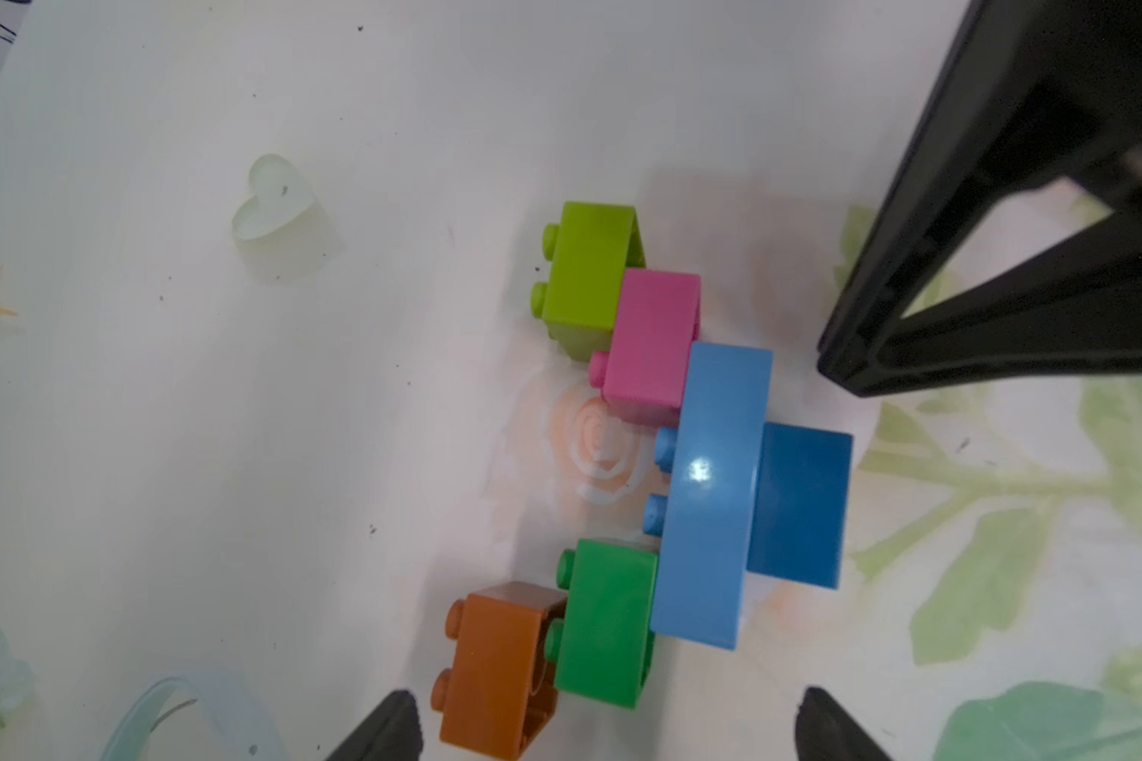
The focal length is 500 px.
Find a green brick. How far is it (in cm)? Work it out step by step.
Pixel: (600, 641)
Opposite edges: (565, 616), (650, 631)
Size in pixels = sqrt((650 - 565)^2 + (631 - 616)^2) = 86 px
Physical size: about 2.1 cm
Depth = focal length * physical size / size in pixels = 500 * 2.1 / 86 = 12.2 cm
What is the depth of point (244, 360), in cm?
18.7
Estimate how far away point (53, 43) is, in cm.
23.3
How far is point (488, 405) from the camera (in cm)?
16.8
